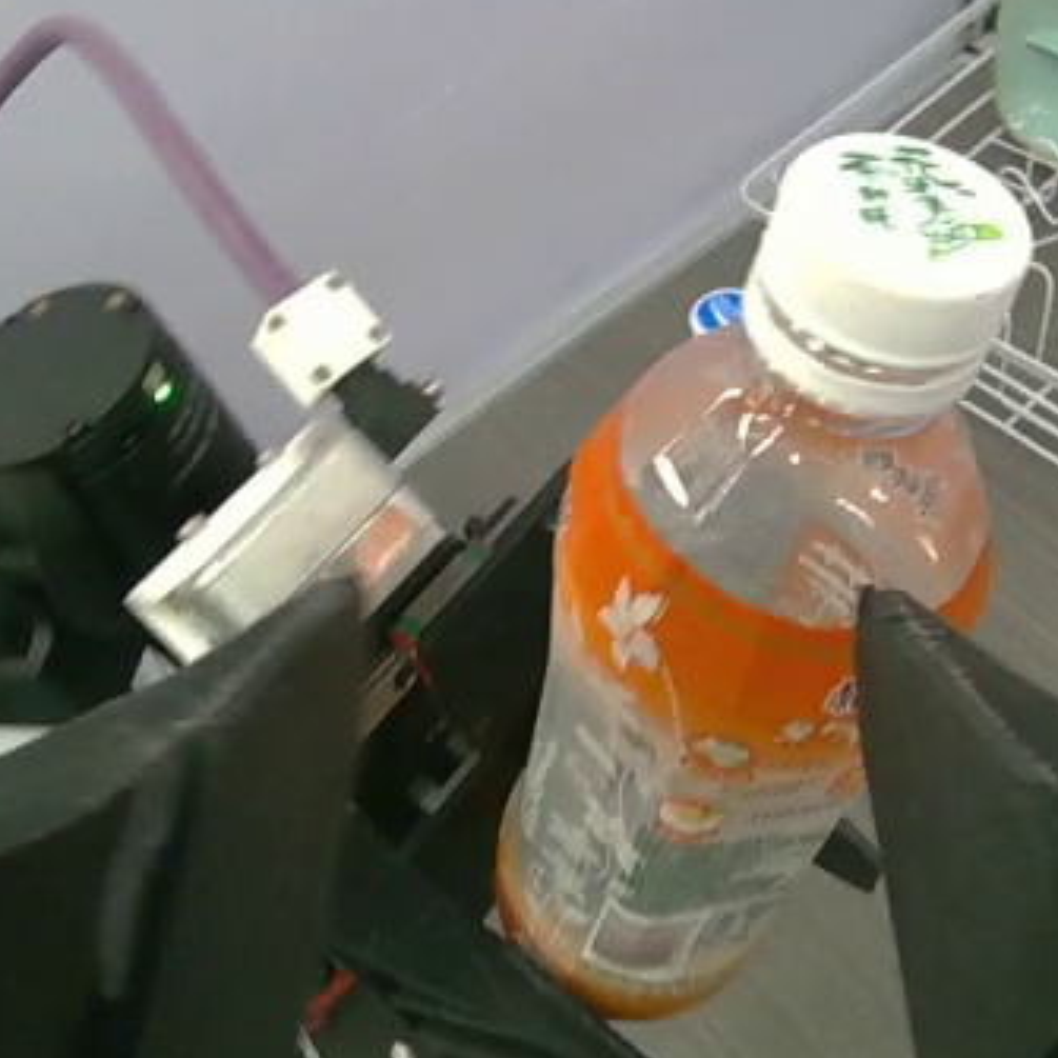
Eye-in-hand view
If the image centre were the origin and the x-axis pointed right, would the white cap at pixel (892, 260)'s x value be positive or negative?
positive
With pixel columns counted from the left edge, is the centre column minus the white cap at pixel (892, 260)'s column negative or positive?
negative
